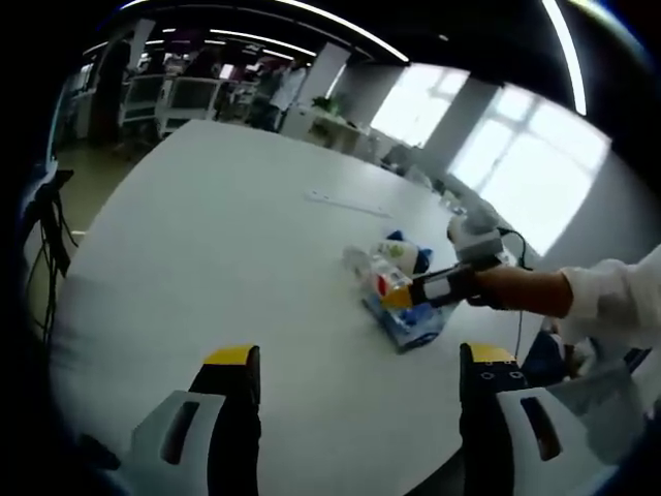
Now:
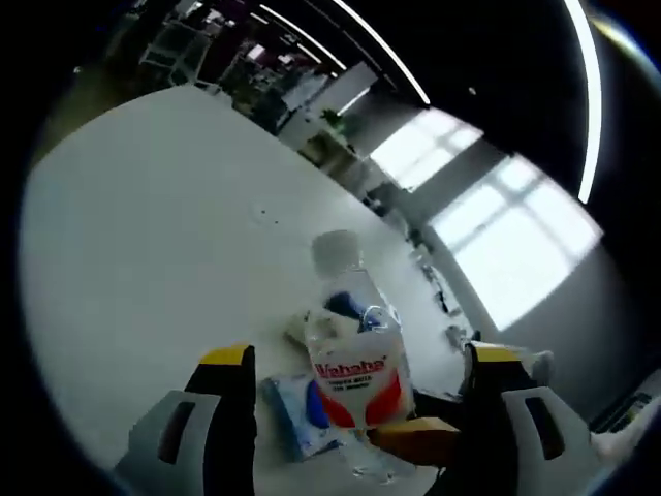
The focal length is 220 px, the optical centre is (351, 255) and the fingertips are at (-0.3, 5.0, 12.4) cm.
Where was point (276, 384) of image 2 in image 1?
[368, 302]
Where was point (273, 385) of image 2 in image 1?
[366, 303]
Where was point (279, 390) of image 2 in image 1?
[373, 304]
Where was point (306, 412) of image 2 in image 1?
[402, 318]
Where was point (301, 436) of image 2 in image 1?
[406, 329]
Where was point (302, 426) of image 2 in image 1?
[402, 326]
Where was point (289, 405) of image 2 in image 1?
[391, 312]
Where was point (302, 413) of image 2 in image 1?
[399, 318]
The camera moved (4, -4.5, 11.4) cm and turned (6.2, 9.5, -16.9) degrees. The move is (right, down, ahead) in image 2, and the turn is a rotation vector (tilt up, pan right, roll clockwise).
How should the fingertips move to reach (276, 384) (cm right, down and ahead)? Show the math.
Same point in image 1: (368, 302)
Lens distortion: too large to triangulate
Estimated depth ≈ 19.9 cm
Right of the camera ≈ -8.2 cm
Down from the camera ≈ 14.1 cm
From the fingertips = (right, down, depth) - fingertips = (-8.2, 14.1, 19.9) - (-0.3, 5.0, 12.4) = (-7.9, 9.1, 7.5) cm
Is that point where the fingertips would close? no
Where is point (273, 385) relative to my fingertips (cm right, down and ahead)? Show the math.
Same point in image 1: (366, 303)
Lens distortion: too large to triangulate
Estimated depth ≈ 19.6 cm
Right of the camera ≈ -8.5 cm
Down from the camera ≈ 14.1 cm
From the fingertips = (right, down, depth) - fingertips = (-8.5, 14.1, 19.6) - (-0.3, 5.0, 12.4) = (-8.2, 9.1, 7.2) cm
Is that point where the fingertips would close? no
